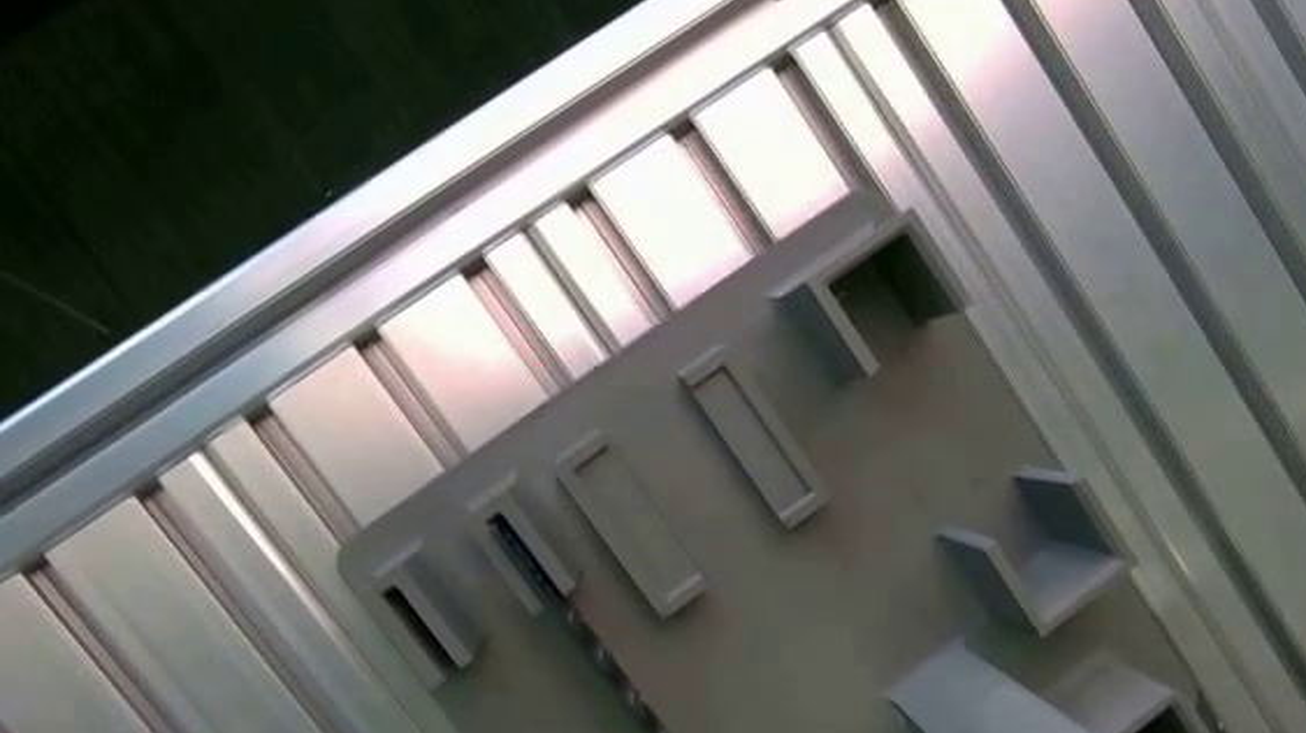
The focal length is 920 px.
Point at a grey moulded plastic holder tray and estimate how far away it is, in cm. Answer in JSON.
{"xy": [1075, 557], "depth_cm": 29.0}
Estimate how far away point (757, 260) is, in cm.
29.4
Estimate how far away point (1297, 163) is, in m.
0.324
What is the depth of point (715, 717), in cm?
29.9
